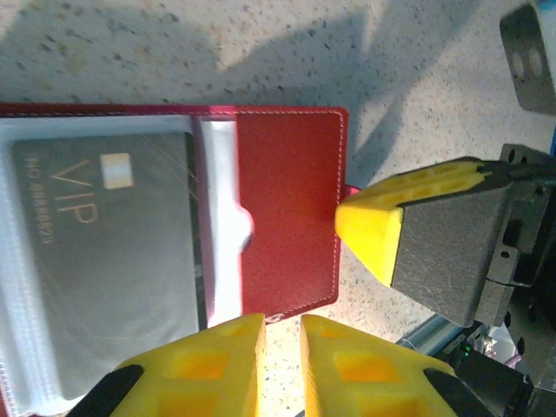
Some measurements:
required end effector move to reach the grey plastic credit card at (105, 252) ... left 2.3 inches, up 0.4 inches and forward 0.9 inches
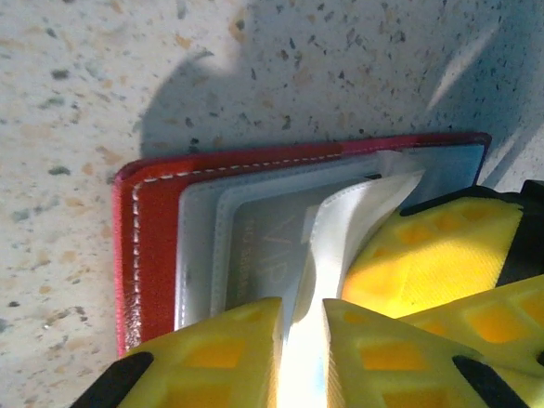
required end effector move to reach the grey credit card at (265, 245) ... left 0.4 inches, up 0.8 inches and forward 0.2 inches
